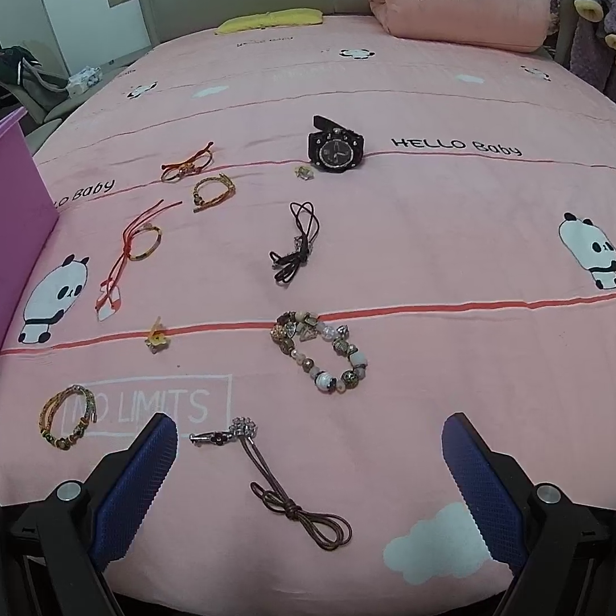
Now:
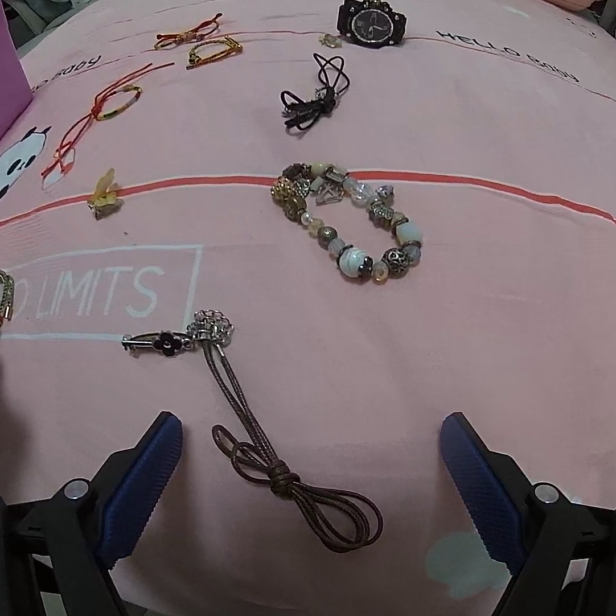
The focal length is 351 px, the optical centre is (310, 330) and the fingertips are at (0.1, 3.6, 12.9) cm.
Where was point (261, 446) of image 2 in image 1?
[278, 492]
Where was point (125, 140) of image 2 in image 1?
[159, 284]
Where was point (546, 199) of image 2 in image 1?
[463, 307]
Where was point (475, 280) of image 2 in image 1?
[402, 383]
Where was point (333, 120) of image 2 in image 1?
[308, 267]
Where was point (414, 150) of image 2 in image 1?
[364, 288]
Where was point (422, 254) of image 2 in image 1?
[367, 371]
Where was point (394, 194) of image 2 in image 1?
[348, 331]
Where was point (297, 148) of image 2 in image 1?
[285, 296]
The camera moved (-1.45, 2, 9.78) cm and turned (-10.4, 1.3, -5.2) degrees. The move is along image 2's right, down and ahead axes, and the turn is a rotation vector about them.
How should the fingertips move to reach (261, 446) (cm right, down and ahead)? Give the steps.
Match in image 1: (278, 492)
Lens distortion: too large to triangulate
Depth ≈ 11.8 cm
Right of the camera ≈ -1.7 cm
Down from the camera ≈ 4.1 cm
Offset = (right, down, depth) - fingertips = (-1.7, 4.1, 11.8) - (0.1, 3.6, 12.9) = (-1.8, 0.5, -1.1) cm
Between the fingers? yes
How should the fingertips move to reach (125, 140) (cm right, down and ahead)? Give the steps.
Match in image 1: (159, 284)
Lens distortion: too large to triangulate
Depth ≈ 18.5 cm
Right of the camera ≈ -12.4 cm
Down from the camera ≈ -12.8 cm
Offset = (right, down, depth) - fingertips = (-12.4, -12.8, 18.5) - (0.1, 3.6, 12.9) = (-12.5, -16.4, 5.6) cm
Between the fingers? no
